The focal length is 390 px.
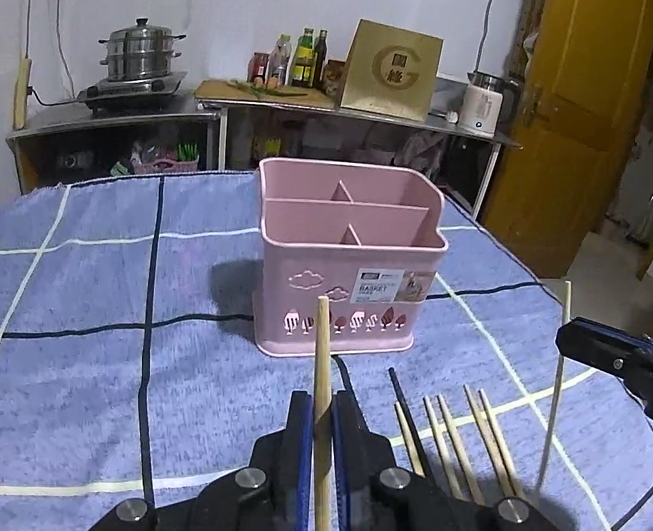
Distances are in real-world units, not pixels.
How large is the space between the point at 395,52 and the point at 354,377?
1.11 metres

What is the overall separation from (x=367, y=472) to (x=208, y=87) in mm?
1346

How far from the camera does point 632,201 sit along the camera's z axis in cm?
288.1

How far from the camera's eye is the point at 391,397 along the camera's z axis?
30.1 cm

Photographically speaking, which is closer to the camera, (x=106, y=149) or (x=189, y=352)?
(x=189, y=352)

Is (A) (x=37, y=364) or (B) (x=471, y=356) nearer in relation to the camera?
(A) (x=37, y=364)

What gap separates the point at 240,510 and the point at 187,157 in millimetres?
1252

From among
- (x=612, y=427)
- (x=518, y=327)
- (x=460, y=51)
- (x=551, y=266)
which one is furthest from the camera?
(x=551, y=266)

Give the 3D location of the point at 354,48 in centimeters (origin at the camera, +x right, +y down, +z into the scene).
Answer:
(9.0, -69.9, 109.2)

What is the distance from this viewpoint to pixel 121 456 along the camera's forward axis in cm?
21.3

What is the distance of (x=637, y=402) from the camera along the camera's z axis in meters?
0.32

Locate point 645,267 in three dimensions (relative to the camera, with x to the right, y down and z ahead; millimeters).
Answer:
(2578, -61, 2313)

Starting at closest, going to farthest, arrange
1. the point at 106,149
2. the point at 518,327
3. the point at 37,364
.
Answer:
the point at 37,364
the point at 518,327
the point at 106,149

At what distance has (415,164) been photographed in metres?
1.66

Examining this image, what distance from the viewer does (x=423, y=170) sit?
1.68m

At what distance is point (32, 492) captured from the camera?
0.556 feet

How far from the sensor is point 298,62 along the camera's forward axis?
1.42 metres

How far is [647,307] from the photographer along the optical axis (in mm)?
1999

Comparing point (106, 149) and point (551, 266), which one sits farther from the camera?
point (551, 266)

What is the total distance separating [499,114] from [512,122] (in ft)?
0.28

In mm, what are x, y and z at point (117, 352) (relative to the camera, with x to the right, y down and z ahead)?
(-178, 71, 286)

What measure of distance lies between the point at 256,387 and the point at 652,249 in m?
3.46

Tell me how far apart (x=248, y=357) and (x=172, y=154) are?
104.3 cm
